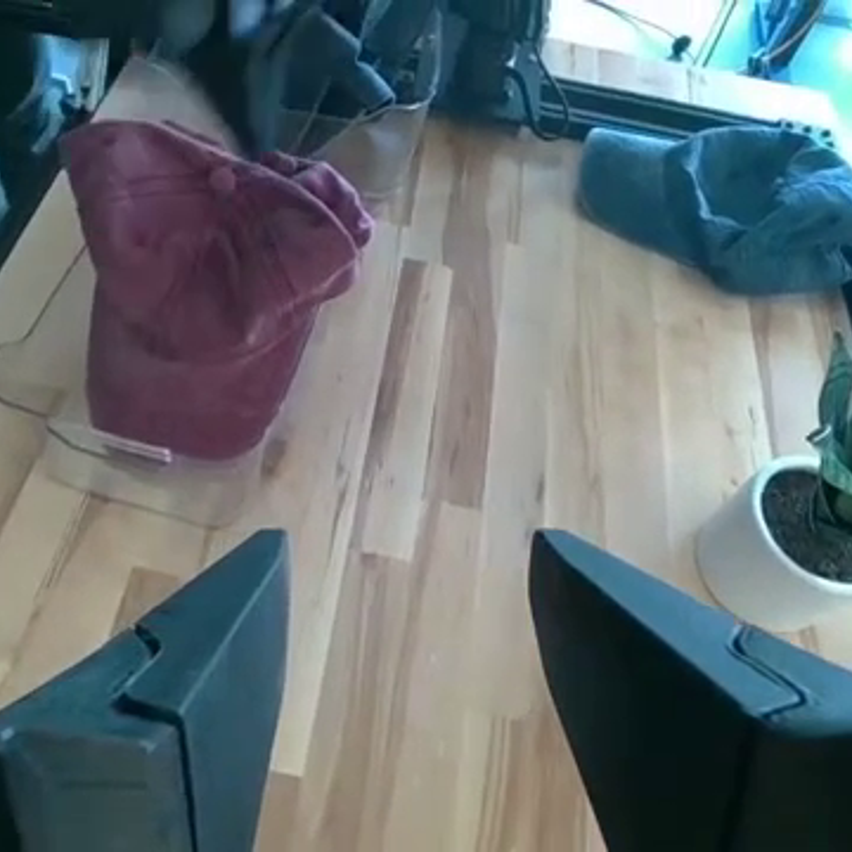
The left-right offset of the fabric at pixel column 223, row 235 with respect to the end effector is 3.6 inches to the left.
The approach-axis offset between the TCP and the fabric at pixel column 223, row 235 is 15.8 inches.
